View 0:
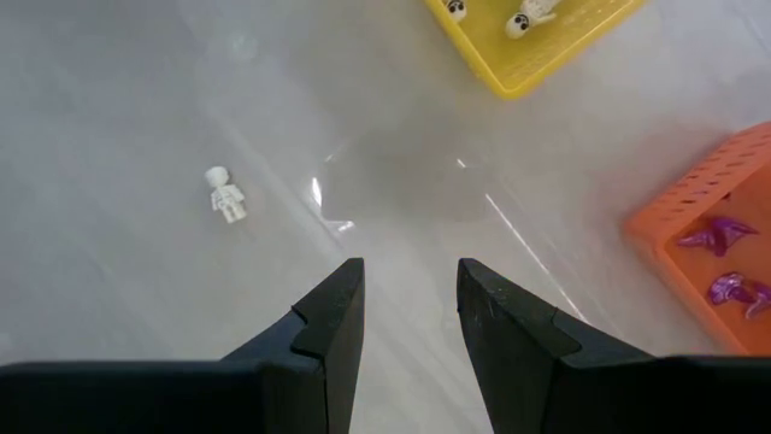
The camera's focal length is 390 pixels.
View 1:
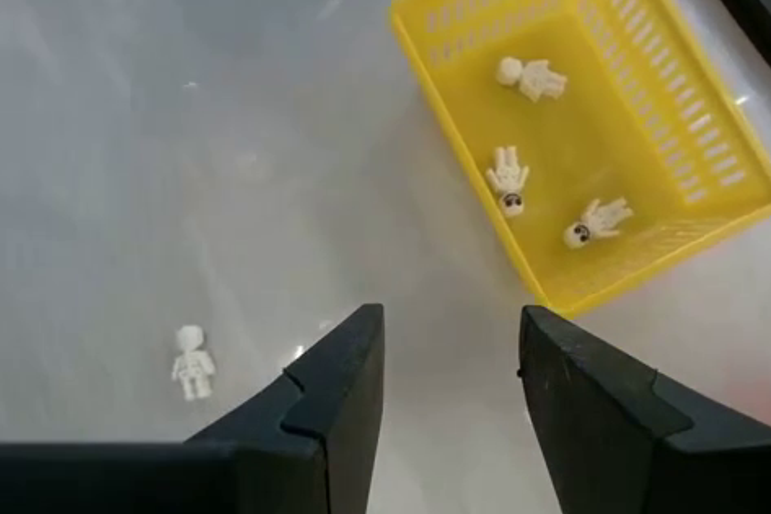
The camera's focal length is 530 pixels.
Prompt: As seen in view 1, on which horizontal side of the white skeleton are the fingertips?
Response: right

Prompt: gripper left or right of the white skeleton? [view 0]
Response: right

